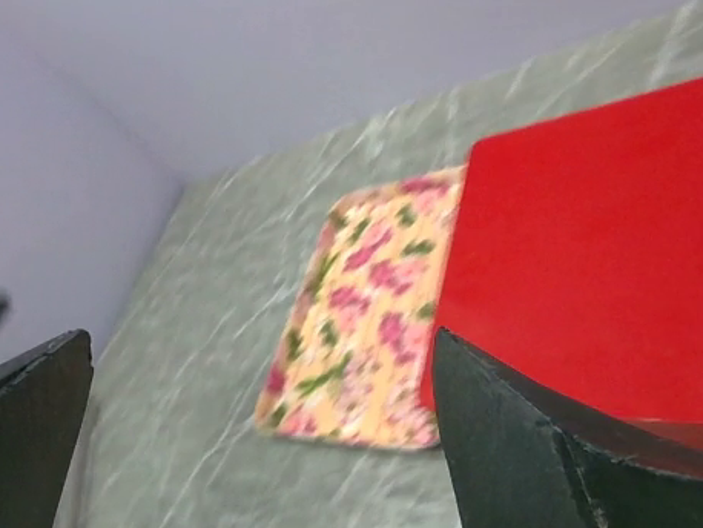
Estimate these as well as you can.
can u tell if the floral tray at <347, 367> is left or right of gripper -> right
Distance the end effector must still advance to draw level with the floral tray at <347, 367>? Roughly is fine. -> about 22 centimeters
